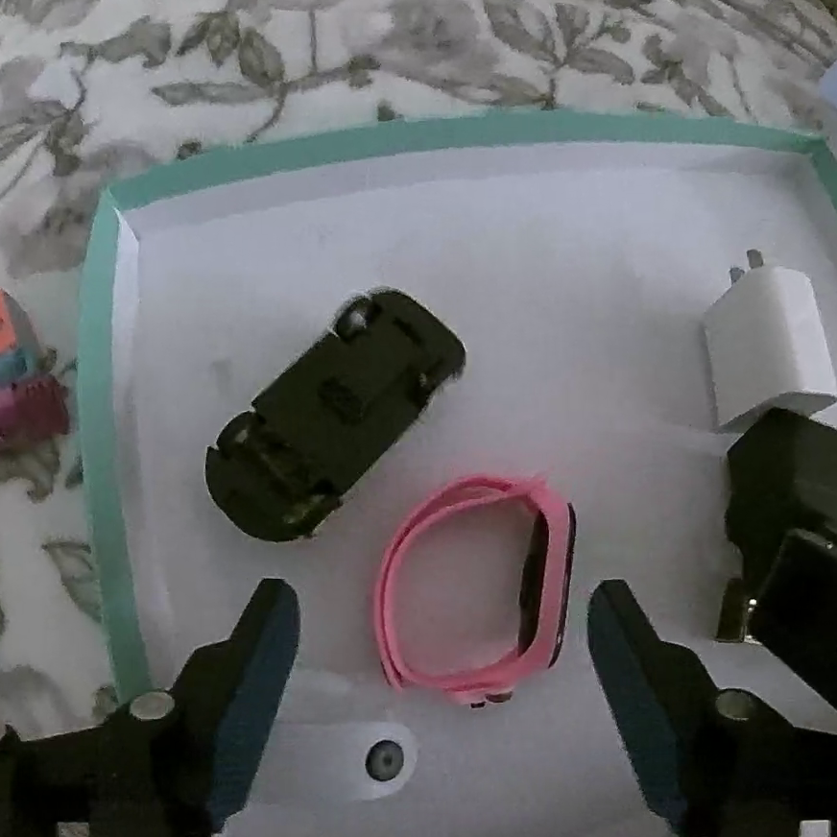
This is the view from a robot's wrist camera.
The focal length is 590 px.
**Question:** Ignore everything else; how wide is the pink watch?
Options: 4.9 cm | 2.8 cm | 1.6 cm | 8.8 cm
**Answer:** 4.9 cm

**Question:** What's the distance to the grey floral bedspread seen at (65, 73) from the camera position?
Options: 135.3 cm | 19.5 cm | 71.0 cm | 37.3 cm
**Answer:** 19.5 cm

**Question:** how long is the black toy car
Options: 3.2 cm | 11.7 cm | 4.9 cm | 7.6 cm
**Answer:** 7.6 cm

